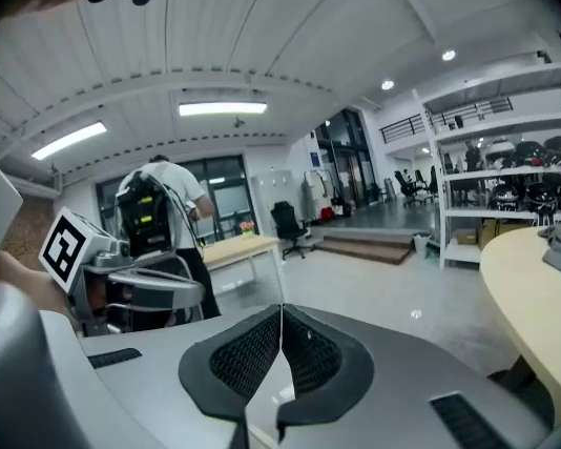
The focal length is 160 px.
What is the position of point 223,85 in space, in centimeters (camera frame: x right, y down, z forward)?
(-68.2, -168.0, 149.2)

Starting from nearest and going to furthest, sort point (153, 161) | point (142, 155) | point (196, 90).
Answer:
1. point (153, 161)
2. point (196, 90)
3. point (142, 155)

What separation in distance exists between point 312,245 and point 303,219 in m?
1.120

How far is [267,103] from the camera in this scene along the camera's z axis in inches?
93.28

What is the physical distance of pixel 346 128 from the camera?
17.955 ft

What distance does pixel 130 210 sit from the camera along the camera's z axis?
57.1cm

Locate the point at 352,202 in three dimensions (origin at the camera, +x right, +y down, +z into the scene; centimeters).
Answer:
(236.4, -73.2, 492.5)

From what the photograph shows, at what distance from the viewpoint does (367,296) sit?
1.363 m

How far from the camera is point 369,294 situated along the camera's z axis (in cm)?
136.4

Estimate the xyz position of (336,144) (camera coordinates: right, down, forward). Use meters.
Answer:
(2.019, -2.877, 5.192)

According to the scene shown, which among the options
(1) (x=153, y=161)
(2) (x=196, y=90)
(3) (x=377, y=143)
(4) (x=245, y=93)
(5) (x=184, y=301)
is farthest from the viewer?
(3) (x=377, y=143)

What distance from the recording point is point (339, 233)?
10.061 ft

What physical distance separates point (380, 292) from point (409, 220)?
2.057 metres

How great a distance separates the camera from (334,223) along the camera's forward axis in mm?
3863

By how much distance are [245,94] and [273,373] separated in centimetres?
324.0

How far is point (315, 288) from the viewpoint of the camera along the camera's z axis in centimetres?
174.7

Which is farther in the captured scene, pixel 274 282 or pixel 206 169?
pixel 206 169

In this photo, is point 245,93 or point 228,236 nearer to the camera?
point 245,93

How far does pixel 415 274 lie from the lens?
139.4cm

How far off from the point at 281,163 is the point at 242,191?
1248mm

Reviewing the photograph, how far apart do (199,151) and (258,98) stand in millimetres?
1780

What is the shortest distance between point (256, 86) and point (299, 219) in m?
3.014
